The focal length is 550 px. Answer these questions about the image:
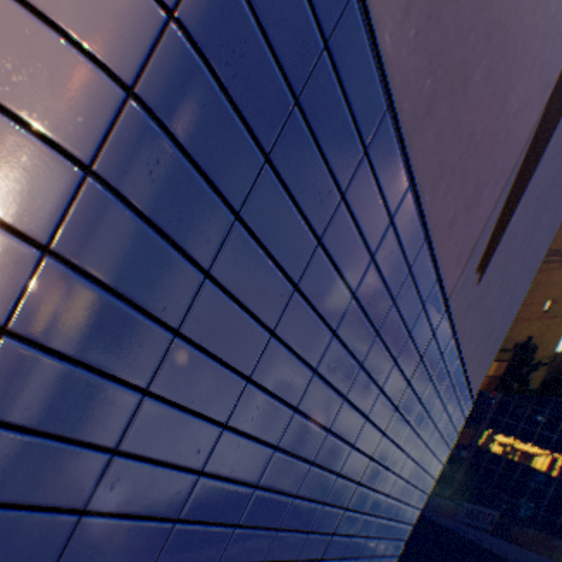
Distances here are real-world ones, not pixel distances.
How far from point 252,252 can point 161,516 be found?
1.36 meters

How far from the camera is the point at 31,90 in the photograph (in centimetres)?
163

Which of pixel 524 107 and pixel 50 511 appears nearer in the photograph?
pixel 50 511

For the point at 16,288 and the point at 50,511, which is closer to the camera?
the point at 16,288

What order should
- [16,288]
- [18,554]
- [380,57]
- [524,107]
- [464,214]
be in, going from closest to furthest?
[16,288] < [18,554] < [380,57] < [464,214] < [524,107]

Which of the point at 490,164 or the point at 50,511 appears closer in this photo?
the point at 50,511

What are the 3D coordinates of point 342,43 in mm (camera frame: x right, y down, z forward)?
(255, -1011, 2714)

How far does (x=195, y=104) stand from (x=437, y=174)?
8.79 ft

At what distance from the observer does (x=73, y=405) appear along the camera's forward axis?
189 cm

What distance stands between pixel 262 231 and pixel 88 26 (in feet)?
3.68

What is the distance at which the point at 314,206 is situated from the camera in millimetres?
2922

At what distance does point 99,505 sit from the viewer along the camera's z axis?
214 cm

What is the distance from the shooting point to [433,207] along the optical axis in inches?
176

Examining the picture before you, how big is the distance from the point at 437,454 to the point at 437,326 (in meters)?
3.35

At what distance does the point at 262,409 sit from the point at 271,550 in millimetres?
1518

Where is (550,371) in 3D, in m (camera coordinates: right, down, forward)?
(14.23, 5.03, 30.05)

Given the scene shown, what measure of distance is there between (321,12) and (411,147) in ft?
4.69

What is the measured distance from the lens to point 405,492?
7.23m

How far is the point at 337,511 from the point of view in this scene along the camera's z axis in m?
4.93

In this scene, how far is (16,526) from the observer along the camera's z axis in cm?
180

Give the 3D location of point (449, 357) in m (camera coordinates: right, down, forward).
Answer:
(1.95, 0.94, 6.56)

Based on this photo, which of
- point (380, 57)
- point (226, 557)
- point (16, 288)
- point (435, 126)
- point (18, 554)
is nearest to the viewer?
point (16, 288)

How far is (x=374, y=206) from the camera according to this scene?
3529mm
